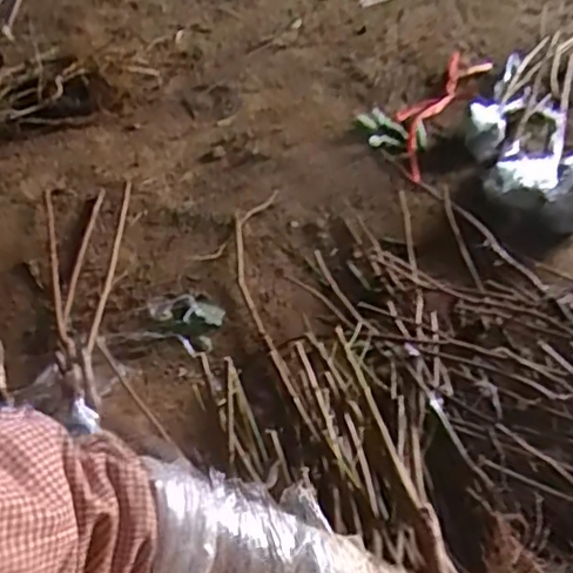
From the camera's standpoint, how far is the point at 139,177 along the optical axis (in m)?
1.34

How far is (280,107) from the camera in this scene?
1.52 metres

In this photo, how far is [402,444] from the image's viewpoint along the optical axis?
869 millimetres

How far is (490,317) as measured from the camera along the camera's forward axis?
1.09m

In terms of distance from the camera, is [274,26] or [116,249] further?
[274,26]

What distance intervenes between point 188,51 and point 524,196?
0.83 meters

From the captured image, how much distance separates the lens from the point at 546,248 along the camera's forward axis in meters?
1.28

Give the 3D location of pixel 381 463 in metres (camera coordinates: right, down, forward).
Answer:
(0.111, 0.218, 0.809)

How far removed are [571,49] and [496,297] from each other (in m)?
0.79

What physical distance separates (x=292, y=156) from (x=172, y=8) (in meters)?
0.62

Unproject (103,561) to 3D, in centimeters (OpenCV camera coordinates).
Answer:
(-9.8, 14.8, 33.2)

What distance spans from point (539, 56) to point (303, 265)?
757mm

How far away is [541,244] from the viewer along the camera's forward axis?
4.210 ft

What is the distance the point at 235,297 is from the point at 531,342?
472 millimetres

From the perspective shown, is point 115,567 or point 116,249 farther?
point 116,249

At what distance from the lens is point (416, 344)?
99.1cm

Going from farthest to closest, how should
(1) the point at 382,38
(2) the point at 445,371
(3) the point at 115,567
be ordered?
(1) the point at 382,38 → (2) the point at 445,371 → (3) the point at 115,567

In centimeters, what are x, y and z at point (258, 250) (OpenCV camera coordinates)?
(-5.7, -5.6, 123.7)

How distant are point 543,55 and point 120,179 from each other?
0.94 m

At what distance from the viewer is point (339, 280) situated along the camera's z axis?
3.949ft

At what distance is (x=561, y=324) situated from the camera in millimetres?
1072

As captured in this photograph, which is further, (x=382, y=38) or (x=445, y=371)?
(x=382, y=38)

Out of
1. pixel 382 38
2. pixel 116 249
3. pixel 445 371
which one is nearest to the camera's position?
pixel 445 371
